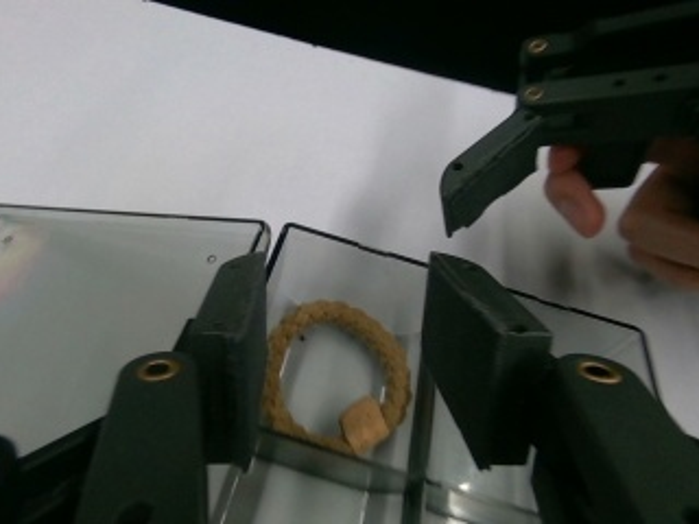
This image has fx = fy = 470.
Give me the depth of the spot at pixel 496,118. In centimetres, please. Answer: 30.4
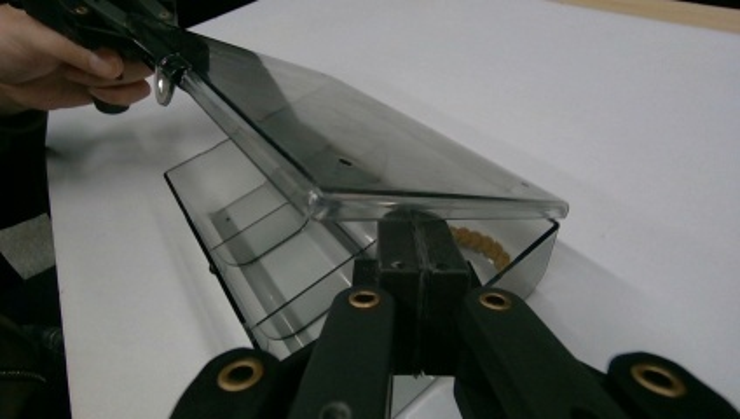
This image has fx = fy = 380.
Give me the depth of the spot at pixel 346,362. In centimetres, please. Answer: 5.7
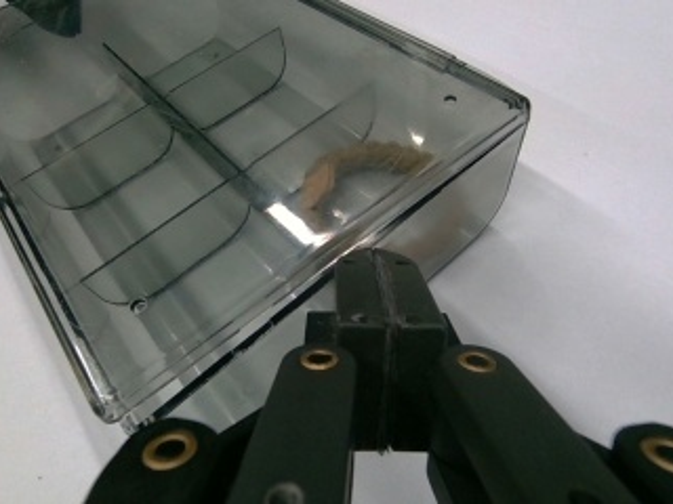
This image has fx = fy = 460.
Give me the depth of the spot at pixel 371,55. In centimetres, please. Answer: 15.8
